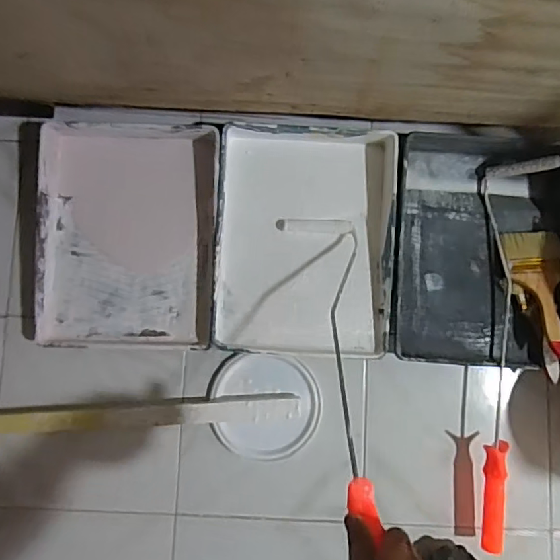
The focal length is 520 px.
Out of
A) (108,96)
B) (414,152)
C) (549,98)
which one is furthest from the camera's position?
(414,152)

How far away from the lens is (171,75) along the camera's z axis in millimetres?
713

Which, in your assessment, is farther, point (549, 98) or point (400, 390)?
point (400, 390)

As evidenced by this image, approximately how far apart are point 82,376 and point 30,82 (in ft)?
1.492

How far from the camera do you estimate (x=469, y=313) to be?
0.855 metres

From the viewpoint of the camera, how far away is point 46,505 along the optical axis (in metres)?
0.859

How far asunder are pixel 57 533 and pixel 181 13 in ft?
2.649

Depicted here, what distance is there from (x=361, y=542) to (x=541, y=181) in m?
0.667

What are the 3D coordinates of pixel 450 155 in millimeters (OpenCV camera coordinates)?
(297, -219, 905)

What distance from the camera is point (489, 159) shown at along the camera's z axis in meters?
0.895

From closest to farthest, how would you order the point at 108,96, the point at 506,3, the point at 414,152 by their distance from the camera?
the point at 506,3
the point at 108,96
the point at 414,152

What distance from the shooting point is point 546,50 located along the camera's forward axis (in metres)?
0.582

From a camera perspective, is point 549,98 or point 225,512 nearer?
point 549,98

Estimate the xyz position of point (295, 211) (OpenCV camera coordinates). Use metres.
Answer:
(0.025, -0.113, 0.853)

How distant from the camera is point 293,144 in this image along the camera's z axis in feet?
2.707

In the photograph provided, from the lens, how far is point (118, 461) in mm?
861

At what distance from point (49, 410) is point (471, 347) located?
67.7 centimetres

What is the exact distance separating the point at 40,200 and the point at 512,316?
2.532ft

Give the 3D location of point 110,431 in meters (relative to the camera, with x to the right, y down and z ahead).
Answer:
(-0.276, 0.244, 0.852)

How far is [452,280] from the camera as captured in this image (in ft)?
2.828

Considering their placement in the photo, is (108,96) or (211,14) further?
(108,96)

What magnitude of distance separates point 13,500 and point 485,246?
879 mm

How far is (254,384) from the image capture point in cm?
86.5
